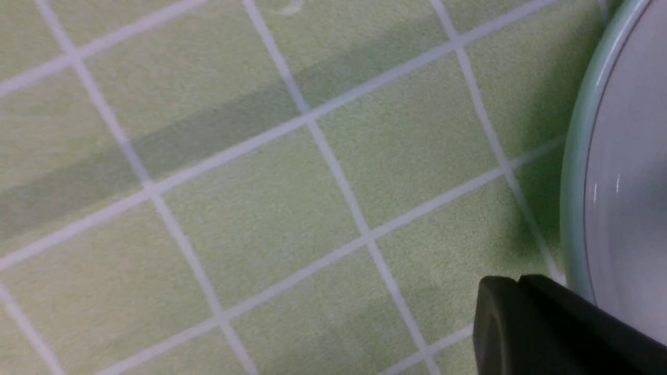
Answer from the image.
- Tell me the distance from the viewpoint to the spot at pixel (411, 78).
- 5.0 in
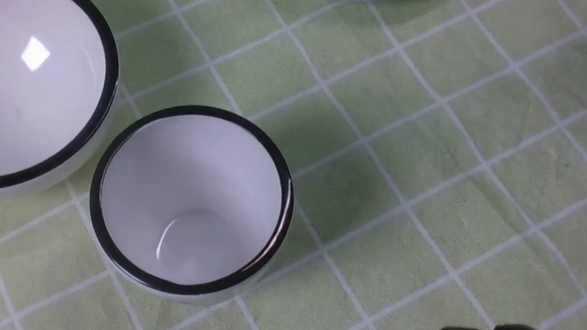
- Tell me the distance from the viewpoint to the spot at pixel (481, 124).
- 14.1 in
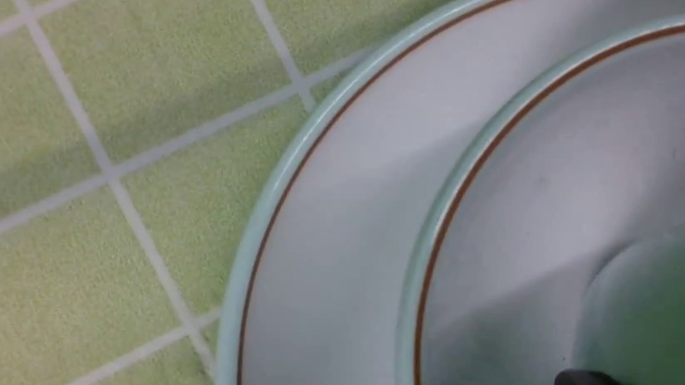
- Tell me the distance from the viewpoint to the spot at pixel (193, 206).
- 6.4 in
